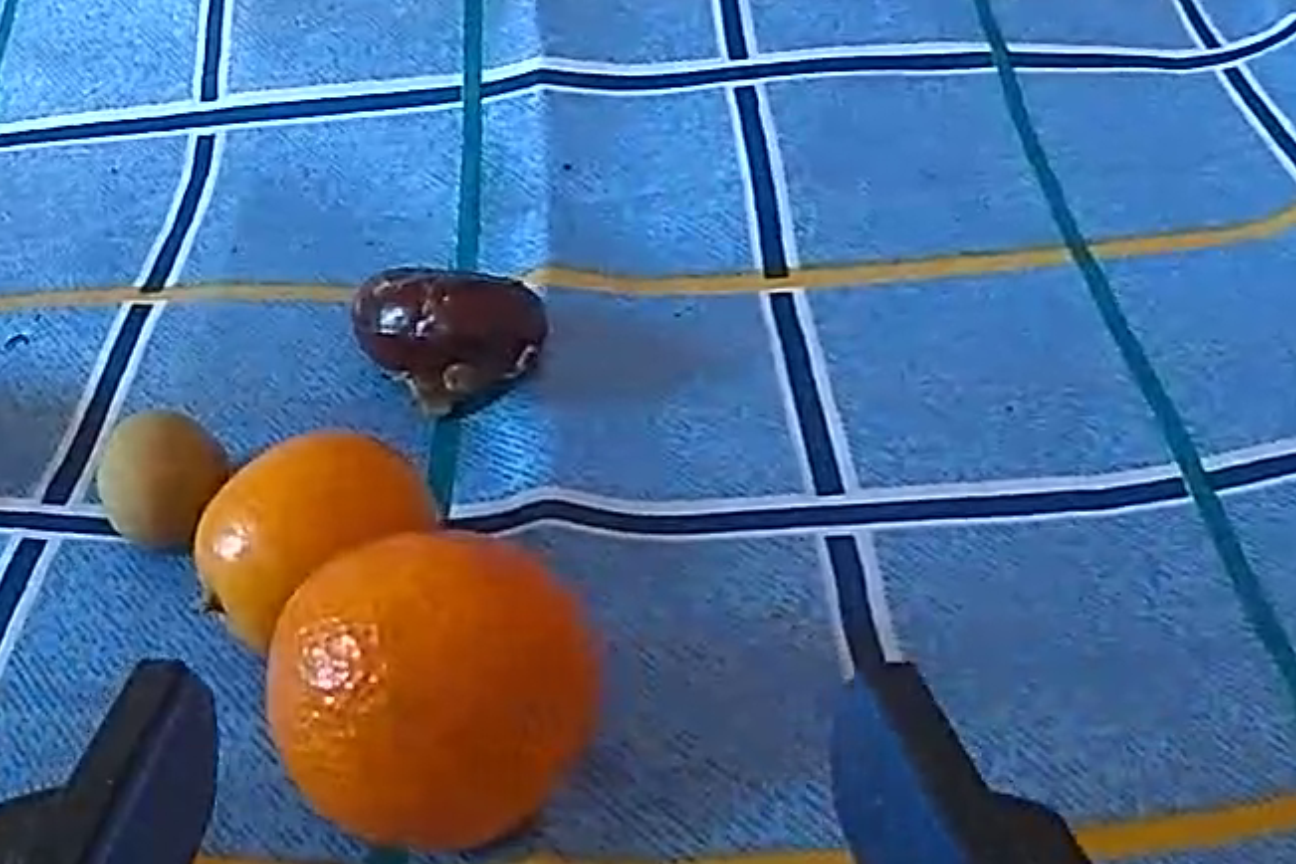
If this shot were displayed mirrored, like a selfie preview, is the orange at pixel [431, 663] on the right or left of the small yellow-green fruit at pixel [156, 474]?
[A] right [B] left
[B]
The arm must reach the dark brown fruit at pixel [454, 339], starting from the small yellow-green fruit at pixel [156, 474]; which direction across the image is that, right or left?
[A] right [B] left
[A]
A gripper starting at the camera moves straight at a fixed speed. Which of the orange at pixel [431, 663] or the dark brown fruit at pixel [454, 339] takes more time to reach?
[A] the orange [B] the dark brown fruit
[B]
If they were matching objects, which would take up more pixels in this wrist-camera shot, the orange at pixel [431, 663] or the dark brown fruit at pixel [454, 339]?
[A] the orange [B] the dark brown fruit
[A]
